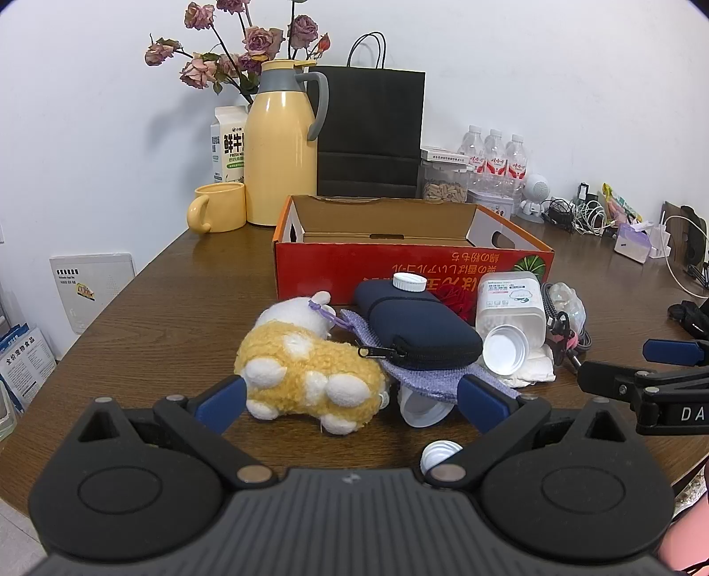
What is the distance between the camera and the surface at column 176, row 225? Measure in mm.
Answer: Maybe 848 mm.
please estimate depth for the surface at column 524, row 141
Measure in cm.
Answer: Its depth is about 72.2 cm.
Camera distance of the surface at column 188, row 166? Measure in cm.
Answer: 76.9 cm, roughly.
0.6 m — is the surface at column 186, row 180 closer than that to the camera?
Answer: no
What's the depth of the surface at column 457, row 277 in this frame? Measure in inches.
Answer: 13.0 in, roughly.
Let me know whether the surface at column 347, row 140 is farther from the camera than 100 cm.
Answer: no
